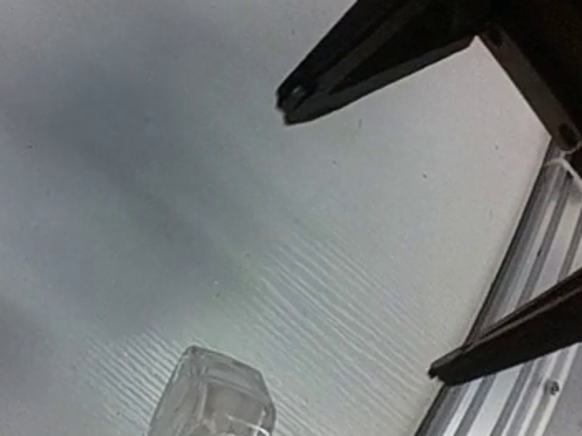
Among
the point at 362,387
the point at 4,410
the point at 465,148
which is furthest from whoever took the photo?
the point at 465,148

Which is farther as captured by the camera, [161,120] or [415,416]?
[415,416]

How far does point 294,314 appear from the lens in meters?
0.312

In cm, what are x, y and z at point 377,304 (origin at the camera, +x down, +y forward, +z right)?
(5.2, 33.8, 5.3)

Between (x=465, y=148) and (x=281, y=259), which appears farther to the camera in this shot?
(x=465, y=148)

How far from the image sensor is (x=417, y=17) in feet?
0.492

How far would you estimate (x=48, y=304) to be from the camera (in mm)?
254

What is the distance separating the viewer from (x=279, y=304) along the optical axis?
1.014 feet

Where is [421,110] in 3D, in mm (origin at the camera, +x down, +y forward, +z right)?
(-75, 389, 94)

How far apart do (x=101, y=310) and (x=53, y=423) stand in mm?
61

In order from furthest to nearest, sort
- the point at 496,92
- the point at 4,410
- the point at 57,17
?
the point at 496,92, the point at 57,17, the point at 4,410

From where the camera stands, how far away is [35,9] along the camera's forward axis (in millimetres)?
280

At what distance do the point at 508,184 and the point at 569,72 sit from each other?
27.6 centimetres

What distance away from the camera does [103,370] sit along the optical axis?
0.850 ft

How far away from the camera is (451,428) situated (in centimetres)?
33.2

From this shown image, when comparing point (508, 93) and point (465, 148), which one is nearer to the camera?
point (465, 148)

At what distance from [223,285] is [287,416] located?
0.081 m

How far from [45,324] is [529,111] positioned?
0.404 meters

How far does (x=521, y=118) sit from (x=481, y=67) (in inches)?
2.14

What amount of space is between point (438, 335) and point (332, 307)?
0.082 meters

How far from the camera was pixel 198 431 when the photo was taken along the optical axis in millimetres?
104

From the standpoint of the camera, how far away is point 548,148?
1.480 feet

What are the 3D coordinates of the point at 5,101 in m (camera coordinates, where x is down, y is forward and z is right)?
(-0.061, 0.263, -0.147)
